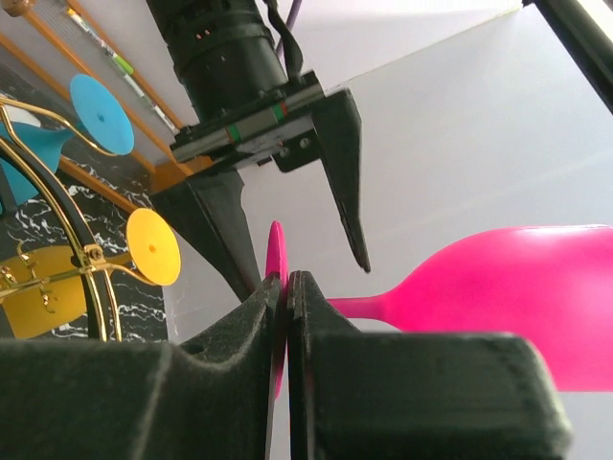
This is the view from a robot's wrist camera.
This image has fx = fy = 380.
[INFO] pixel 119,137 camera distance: 34.8 centimetres
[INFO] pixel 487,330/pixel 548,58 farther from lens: Pixel 548,58
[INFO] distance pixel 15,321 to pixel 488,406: 42.5 centimetres
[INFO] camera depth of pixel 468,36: 85.8 centimetres
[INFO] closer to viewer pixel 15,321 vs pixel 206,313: Pixel 15,321
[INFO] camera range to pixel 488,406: 3.1 centimetres
